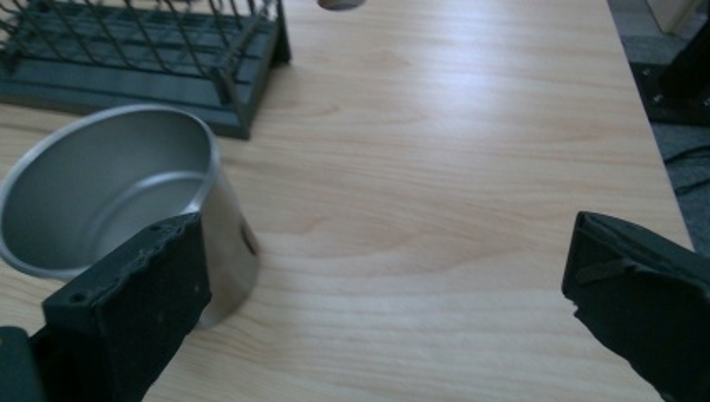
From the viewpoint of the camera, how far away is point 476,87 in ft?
0.903

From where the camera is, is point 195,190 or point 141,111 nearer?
point 141,111

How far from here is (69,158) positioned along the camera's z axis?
14.9cm

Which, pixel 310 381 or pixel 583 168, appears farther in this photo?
pixel 583 168

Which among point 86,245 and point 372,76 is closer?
point 86,245

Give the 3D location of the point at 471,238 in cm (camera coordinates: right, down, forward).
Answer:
(6.6, 2.0, 20.3)

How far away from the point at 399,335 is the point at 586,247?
0.114 meters

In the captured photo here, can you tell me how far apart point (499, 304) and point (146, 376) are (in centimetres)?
16.0

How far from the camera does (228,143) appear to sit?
0.257m

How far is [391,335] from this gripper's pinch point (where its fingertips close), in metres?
0.085

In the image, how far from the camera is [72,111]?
0.281 metres

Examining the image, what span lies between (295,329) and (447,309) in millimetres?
77

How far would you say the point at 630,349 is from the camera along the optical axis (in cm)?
7.0

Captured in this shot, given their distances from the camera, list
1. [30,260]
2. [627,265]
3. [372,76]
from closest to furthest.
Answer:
[627,265] < [30,260] < [372,76]

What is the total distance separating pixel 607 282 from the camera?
0.074 meters

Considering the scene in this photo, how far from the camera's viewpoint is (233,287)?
0.174 meters

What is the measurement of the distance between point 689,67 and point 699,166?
0.293 meters

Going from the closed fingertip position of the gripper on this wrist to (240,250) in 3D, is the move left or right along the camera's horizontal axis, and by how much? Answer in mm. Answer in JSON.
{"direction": "left", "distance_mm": 61}

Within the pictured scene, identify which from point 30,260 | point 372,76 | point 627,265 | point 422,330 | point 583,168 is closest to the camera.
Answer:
point 627,265

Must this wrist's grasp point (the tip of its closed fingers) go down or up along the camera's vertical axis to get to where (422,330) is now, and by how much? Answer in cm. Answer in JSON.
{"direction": "down", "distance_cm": 5.4}

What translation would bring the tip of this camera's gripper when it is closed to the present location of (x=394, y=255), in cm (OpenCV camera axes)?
(1.3, 2.1, 8.7)

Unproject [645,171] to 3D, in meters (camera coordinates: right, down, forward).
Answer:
(0.179, -0.019, 0.221)

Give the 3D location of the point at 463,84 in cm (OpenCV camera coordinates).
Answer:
(8.4, -9.0, 27.9)

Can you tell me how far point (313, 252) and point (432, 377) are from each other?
0.087 metres

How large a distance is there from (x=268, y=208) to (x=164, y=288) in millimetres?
152

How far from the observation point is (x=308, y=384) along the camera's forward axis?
0.165 meters

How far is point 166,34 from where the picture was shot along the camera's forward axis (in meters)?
0.285
